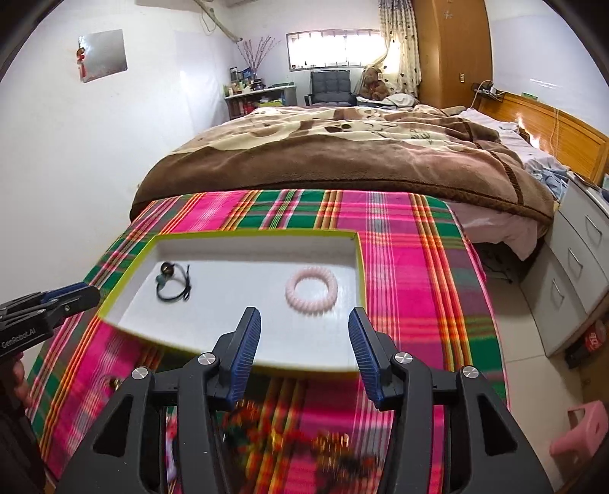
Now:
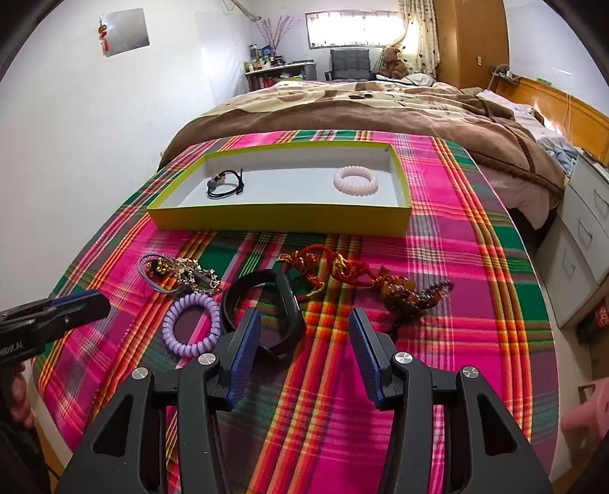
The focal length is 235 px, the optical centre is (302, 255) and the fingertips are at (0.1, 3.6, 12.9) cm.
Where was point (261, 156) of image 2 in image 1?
[211, 244]
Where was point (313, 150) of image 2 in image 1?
[267, 240]
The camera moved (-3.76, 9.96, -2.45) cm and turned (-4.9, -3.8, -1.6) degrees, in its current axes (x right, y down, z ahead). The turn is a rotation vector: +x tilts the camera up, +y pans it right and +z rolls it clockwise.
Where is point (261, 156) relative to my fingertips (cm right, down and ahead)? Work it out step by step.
In image 1: (211, 244)
Lens distortion: too large to triangulate
Depth by eye: about 31.2 cm
Right of the camera: about -5.9 cm
Down from the camera: about -14.2 cm
Offset = (right, down, depth) - fingertips = (-5.9, -14.2, 31.2) - (0.1, 3.6, 12.9) = (-6.0, -17.8, 18.3) cm
Would the fingertips close on that exact spot? no
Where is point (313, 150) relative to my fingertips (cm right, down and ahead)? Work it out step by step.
In image 1: (267, 240)
Lens distortion: too large to triangulate
Depth by eye: about 29.3 cm
Right of the camera: about 1.5 cm
Down from the camera: about -14.1 cm
Offset = (right, down, depth) - fingertips = (1.5, -14.1, 29.3) - (0.1, 3.6, 12.9) = (1.4, -17.7, 16.4) cm
Would the fingertips close on that exact spot? no
